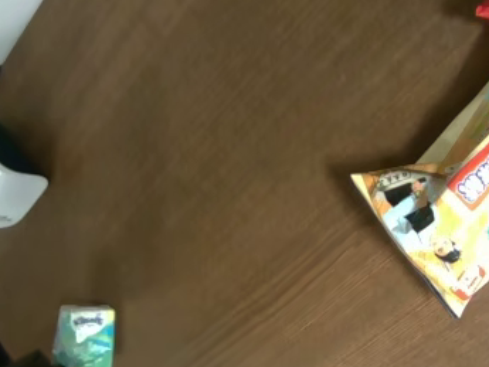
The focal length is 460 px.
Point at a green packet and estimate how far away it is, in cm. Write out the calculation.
Pixel: (84, 339)
Edge pixels: (54, 343), (112, 343)
Apparent size = 112 - 54 = 58 px
Actual size ≈ 6.0 cm
Depth = focal length × actual size / apparent size = 460 × 6.0 / 58 = 47.6 cm
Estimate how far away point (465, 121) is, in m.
0.345
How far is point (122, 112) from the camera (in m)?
0.477
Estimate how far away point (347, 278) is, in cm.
41.4
